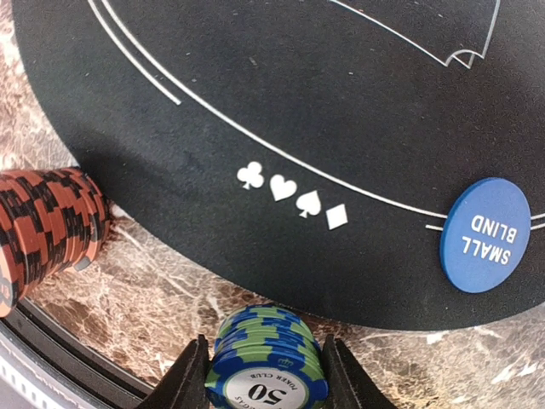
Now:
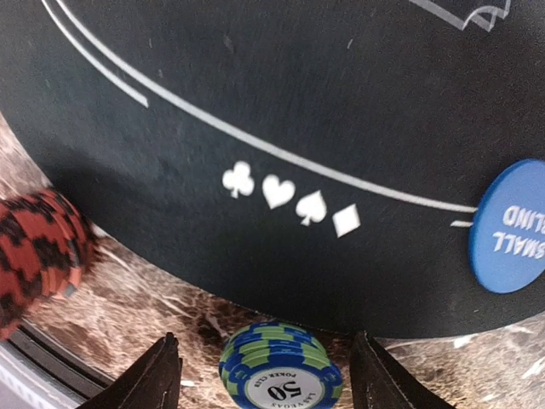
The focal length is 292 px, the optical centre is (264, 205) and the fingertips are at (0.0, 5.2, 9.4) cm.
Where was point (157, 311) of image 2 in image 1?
[162, 290]
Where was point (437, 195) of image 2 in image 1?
[413, 201]
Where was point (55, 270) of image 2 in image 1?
[77, 240]
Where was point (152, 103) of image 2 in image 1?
[183, 104]
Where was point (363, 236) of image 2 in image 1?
[350, 230]
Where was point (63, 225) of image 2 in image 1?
[88, 201]
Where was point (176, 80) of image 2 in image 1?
[207, 87]
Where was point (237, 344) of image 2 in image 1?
[233, 327]
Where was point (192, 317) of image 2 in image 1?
[194, 297]
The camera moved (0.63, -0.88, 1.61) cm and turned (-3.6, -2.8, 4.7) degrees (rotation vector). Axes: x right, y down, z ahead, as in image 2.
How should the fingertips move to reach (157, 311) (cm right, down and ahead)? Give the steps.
Same point in image 1: (162, 290)
Lens distortion: too large to triangulate
Depth ≈ 10.0 cm
Right of the camera ≈ -4.0 cm
Down from the camera ≈ 4.0 cm
From the fingertips = (right, down, depth) - fingertips = (-4.0, 4.0, 10.0) - (0.0, 5.2, 9.4) = (-4.0, -1.2, 0.6) cm
Would closing now pinch that exact spot? maybe
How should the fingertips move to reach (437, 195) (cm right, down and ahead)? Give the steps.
Same point in image 1: (413, 201)
Lens distortion: large, but it mostly cancels out here
Corrected for the turn = (413, 201) rotated by (3.6, 2.8, -4.7) degrees = (431, 169)
Parallax in y = 169 - 195 = -26 px
Pixels from centre = 169 - 205 = -36 px
Depth = (focal length · move down - pixels from centre · move ahead) / parallax = (292 · (-0.88) - (-36) · 1.61) / (-26) = (-256.96 - (-57.96)) / (-26) = -199 / (-26) = 7.7 cm
Right of the camera ≈ 5.1 cm
Down from the camera ≈ -0.3 cm
From the fingertips = (right, down, depth) - fingertips = (5.1, -0.3, 7.7) - (0.0, 5.2, 9.4) = (5.1, -5.5, -1.7) cm
Would closing now pinch that exact spot? no
